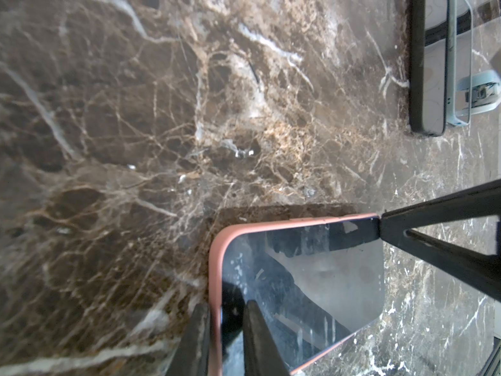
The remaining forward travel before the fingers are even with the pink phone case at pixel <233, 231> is 0.017 meters.
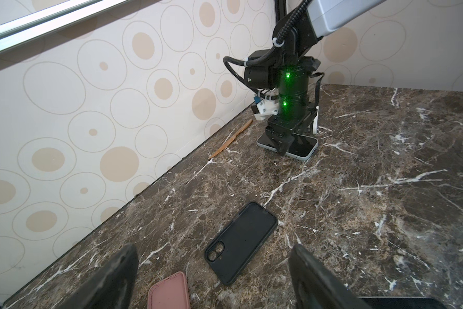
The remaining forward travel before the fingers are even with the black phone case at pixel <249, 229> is 0.184 meters.
